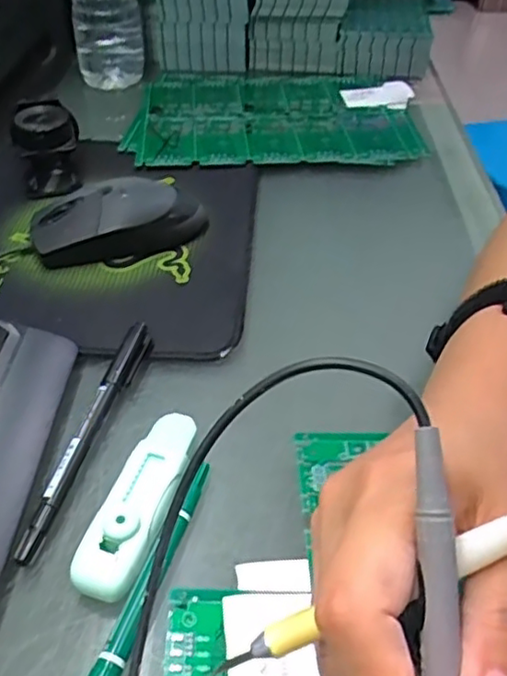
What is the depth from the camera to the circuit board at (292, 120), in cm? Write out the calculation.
Opposite edges: (118, 147), (425, 143)
Actual size parallel to the image plane ≈ 26.9 cm
Size in the image = sqrt((425 - 118)^2 + (147 - 143)^2) = 307 px
Focal length ≈ 640 px
Depth = focal length * actual size / size in the image = 640 * 26.9 / 307 = 56.1 cm
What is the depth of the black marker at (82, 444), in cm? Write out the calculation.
Opposite edges: (146, 325), (14, 561)
Actual size parallel to the image plane ≈ 12.9 cm
Size in the image = sqrt((146 - 14)^2 + (561 - 325)^2) = 270 px
Depth = focal length * actual size / size in the image = 640 * 12.9 / 270 = 30.6 cm
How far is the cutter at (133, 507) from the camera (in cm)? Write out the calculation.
Opposite edges: (181, 413), (90, 598)
Actual size parallel to the image plane ≈ 8.7 cm
Size in the image = sqrt((181 - 90)^2 + (598 - 413)^2) = 206 px
Depth = focal length * actual size / size in the image = 640 * 8.7 / 206 = 27.0 cm
